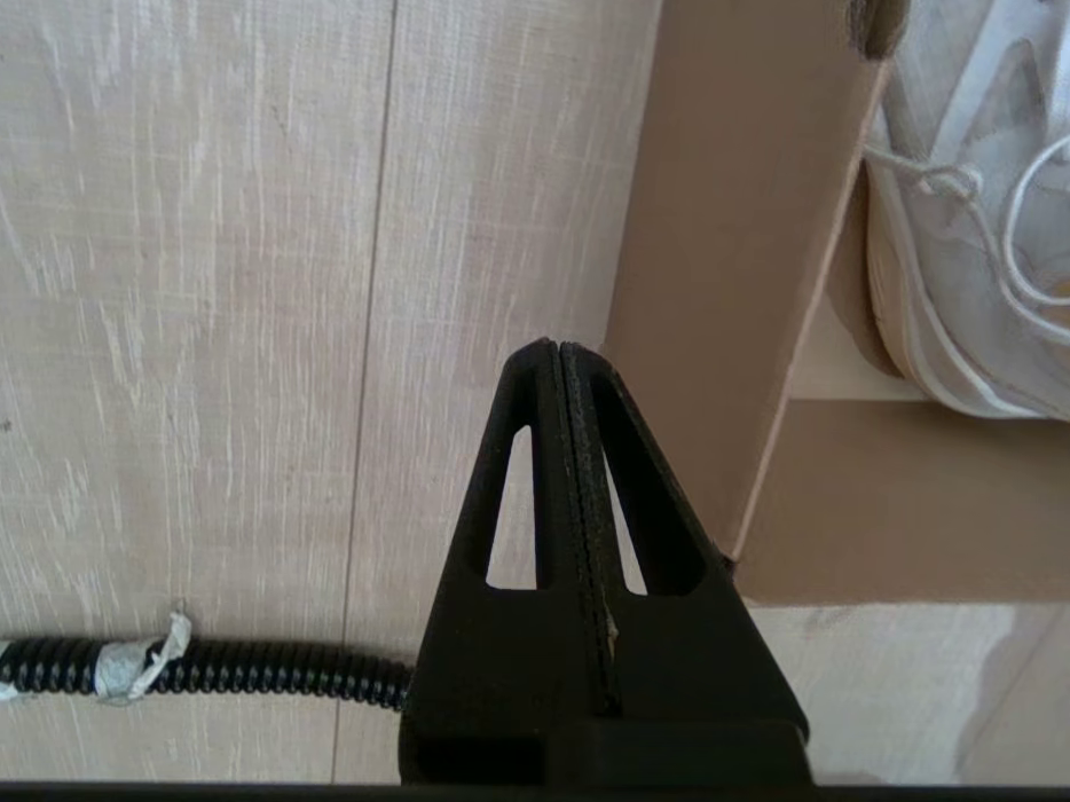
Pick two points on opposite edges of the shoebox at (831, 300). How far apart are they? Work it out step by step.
Physical size ≈ 19.0 cm
Opposite edges: (659, 34), (1025, 599)
Size in the image = √((1025 - 659)² + (599 - 34)²) = 673 px
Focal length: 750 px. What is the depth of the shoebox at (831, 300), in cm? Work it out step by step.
Depth = focal length × physical size / size in the image = 750 × 19.0 / 673 = 21.2 cm
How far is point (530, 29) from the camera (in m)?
0.23
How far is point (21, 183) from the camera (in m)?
0.23
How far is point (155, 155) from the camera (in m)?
0.23
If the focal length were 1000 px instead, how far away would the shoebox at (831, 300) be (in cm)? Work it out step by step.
Depth = focal length × physical size / size in the image = 1000 × 19.0 / 673 = 28.2 cm
